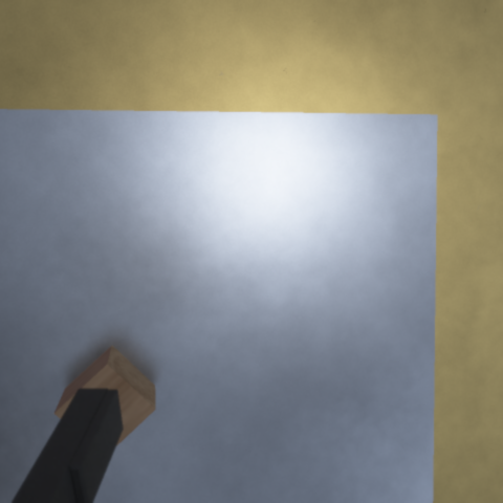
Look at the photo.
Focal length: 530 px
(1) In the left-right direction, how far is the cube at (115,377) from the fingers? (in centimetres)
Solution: left: 10.2 centimeters
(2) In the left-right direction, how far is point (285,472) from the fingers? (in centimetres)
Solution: left: 0.8 centimeters
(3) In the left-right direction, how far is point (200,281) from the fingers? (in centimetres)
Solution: left: 6.1 centimeters
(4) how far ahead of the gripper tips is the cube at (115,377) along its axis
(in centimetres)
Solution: 15.1 centimeters
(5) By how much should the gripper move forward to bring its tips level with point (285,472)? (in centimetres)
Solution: 18.8 centimeters
